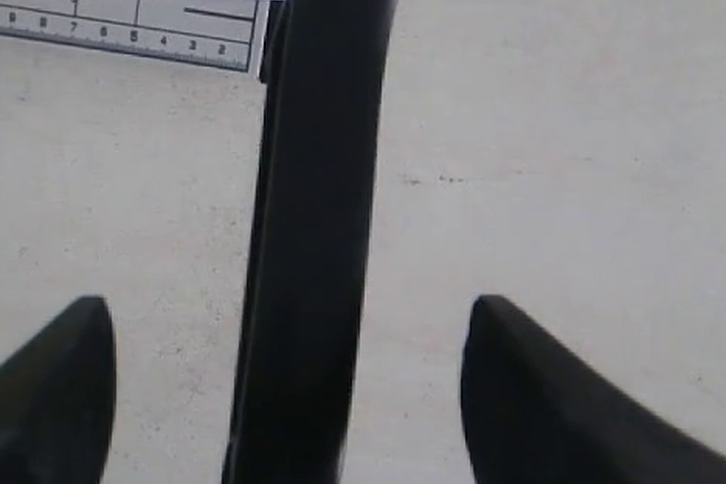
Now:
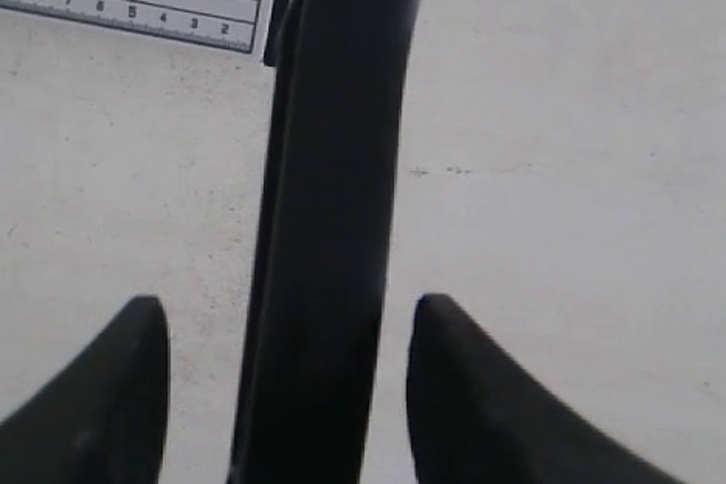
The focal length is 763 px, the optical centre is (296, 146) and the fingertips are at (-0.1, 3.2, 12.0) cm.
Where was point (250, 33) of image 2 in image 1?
[246, 52]
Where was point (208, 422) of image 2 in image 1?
[215, 431]
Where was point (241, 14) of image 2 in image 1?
[237, 35]
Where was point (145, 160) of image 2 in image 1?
[149, 178]
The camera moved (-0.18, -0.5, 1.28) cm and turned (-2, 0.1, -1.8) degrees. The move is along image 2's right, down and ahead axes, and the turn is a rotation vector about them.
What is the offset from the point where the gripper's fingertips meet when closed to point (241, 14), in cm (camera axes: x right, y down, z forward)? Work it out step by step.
Same point in image 1: (237, 35)
Lens distortion: small
Without the rotation = (237, 35) rotated by (2, -0.1, 1.8) degrees = (239, 6)
Shift in y = 6 - 14 = -8 px, too small to triangulate
Depth by eye ≈ 25.1 cm
Right of the camera = (x - centre x) * depth / focal length = (241 - 296) * 25.1 / 763 = -1.8 cm
Down from the camera = (y - centre y) * depth / focal length = (14 - 146) * 25.1 / 763 = -4.3 cm
Offset = (right, down, depth) - fingertips = (-1.8, -4.3, 25.1) - (-0.1, 3.2, 12.0) = (-1.7, -7.5, 13.1) cm
Between the fingers? no
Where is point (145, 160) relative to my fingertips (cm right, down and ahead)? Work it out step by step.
Same point in image 1: (149, 178)
Lens distortion: small
Without the rotation = (149, 178) rotated by (2, -0.1, 1.8) degrees = (147, 147)
Shift in y = 147 - 160 = -13 px
Pixels from centre = 147 - 146 = 1 px
Depth = (focal length * move down - pixels from centre * move ahead) / shift = (763 * (-0.5) - 1 * 1.28) / (-13) = (-381.5 - 1.28) / (-13) = -382.78 / (-13) = 29.4 cm
Right of the camera = (x - centre x) * depth / focal length = (145 - 296) * 29.4 / 763 = -5.8 cm
Down from the camera = (y - centre y) * depth / focal length = (160 - 146) * 29.4 / 763 = 0.5 cm
Offset = (right, down, depth) - fingertips = (-5.8, 0.5, 29.4) - (-0.1, 3.2, 12.0) = (-5.7, -2.7, 17.4) cm
Between the fingers? no
